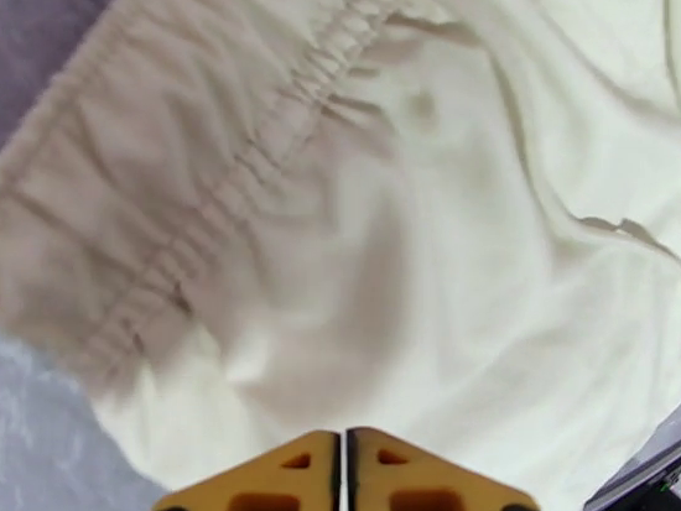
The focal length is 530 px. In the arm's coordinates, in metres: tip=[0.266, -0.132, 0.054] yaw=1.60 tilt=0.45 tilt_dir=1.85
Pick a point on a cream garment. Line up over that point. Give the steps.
Cream garment: pixel (427, 150)
Going straight down, the gripper lands at: (286, 335)
Offset right in the image ~ 0.041 m
Offset up in the image ~ 0.040 m
Image right, in the arm's axes = (cos(yaw), sin(yaw)) = (cos(1.60), sin(1.60)) = (-0.029, 1.000)
Image up, in the arm's axes = (-sin(yaw), cos(yaw)) = (-1.000, -0.029)
Move = offset right * image right + offset up * image up = 0.041 * (-0.029, 1.000) + 0.040 * (-1.000, -0.029) = (-0.041, 0.040) m
Target = tip + move = (0.266, -0.132) + (-0.041, 0.040) = (0.225, -0.092) m
Length of the move = sqrt((-0.041)**2 + 0.040**2) = 0.057 m
Lined up to begin with (within 0.02 m)? 0.057 >= 0.02, so no
